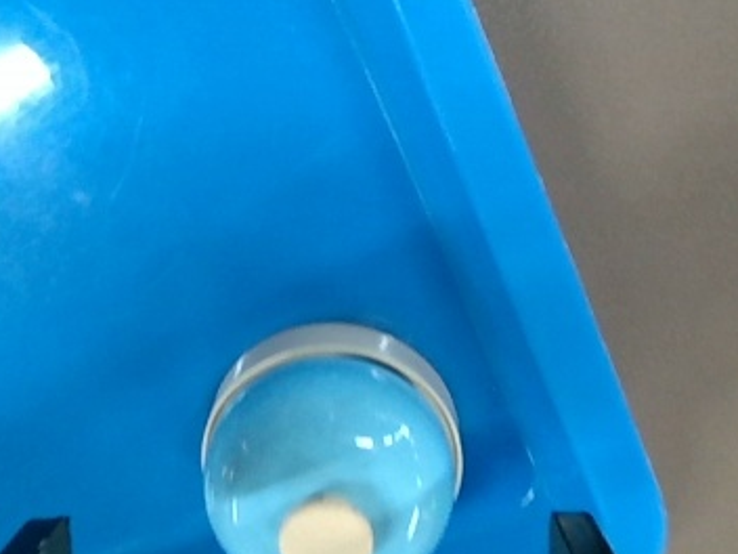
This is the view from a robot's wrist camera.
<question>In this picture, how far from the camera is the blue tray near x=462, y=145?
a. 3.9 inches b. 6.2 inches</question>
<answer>b. 6.2 inches</answer>
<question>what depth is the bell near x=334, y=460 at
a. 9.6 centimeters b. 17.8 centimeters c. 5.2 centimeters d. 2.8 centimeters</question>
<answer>b. 17.8 centimeters</answer>
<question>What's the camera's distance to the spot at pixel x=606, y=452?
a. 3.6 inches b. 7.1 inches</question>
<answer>b. 7.1 inches</answer>
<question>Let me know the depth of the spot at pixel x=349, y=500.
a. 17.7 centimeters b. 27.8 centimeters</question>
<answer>a. 17.7 centimeters</answer>
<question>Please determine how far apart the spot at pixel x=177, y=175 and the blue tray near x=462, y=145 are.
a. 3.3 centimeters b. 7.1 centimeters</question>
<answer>b. 7.1 centimeters</answer>
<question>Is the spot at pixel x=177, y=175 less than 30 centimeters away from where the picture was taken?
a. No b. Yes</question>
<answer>b. Yes</answer>
